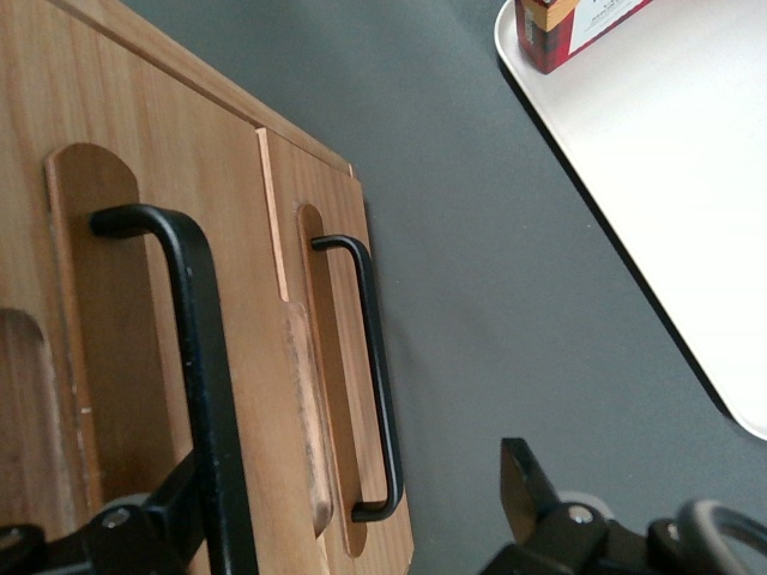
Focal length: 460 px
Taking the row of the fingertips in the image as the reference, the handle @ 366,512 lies below it.
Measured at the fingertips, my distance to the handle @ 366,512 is 137mm.
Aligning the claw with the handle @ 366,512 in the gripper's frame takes 4mm left and 91mm down.
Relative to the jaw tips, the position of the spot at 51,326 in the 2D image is higher.
